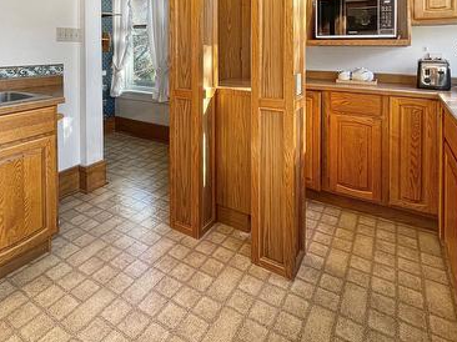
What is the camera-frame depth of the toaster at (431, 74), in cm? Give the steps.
Edge pixels: (416, 74), (450, 74)
Actual span across the line of sight ≈ 25.1 cm
Apparent span = 450 − 416 = 34 px
Focal length ≈ 370 px
Distance from the camera = focal length × actual span / apparent span = 370 × 25.1 / 34 = 273.1 cm
